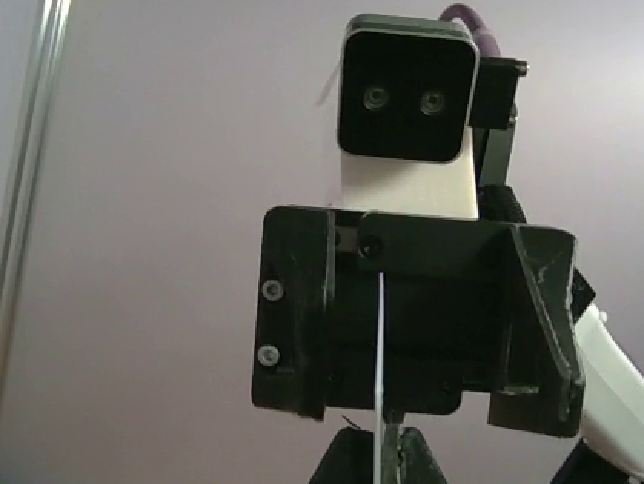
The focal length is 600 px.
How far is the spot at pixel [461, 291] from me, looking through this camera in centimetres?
about 20.7 cm
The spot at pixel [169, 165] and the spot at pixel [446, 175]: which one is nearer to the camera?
the spot at pixel [446, 175]
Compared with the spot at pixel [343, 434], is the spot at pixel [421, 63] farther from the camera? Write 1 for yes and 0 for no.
1
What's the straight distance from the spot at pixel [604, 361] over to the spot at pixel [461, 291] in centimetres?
about 19.8 cm
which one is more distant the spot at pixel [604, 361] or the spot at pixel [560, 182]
the spot at pixel [560, 182]
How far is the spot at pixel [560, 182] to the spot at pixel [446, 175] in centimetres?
about 50.4 cm
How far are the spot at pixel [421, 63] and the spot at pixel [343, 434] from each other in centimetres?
about 13.8 cm
